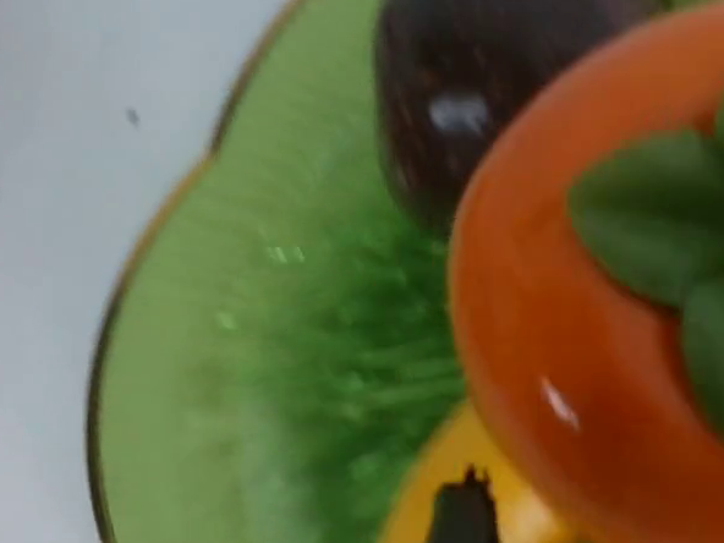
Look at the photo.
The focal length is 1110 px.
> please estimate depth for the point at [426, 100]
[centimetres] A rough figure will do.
19 centimetres
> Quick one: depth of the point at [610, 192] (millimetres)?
123 millimetres
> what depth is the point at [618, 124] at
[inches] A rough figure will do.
5 inches
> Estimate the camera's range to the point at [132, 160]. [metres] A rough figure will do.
0.30 metres
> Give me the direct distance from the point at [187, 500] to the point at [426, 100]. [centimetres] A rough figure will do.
11 centimetres
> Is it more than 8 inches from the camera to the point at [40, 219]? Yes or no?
yes
